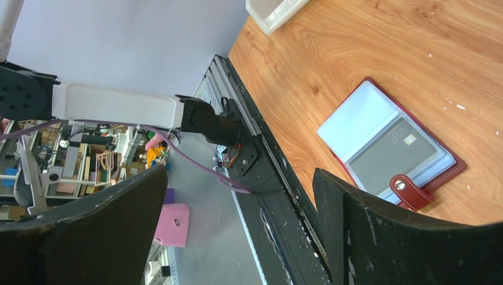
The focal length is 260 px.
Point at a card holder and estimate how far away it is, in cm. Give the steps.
Position in the image: (367, 116)
Endpoints: (338, 107), (431, 192)
Apparent size = √((431 - 338)² + (192 - 107)²) = 126 px
Physical size ≈ 14.4 cm
Depth = focal length · physical size / apparent size = 260 · 14.4 / 126 = 29.7 cm
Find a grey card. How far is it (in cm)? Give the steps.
Position in the image: (398, 149)
Endpoints: (358, 178), (420, 134)
Apparent size = √((420 - 358)² + (178 - 134)²) = 76 px
Physical size ≈ 8.4 cm
Depth = focal length · physical size / apparent size = 260 · 8.4 / 76 = 28.7 cm
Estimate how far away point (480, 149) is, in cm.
23.4
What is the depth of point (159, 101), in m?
0.446
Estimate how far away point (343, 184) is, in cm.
10.8
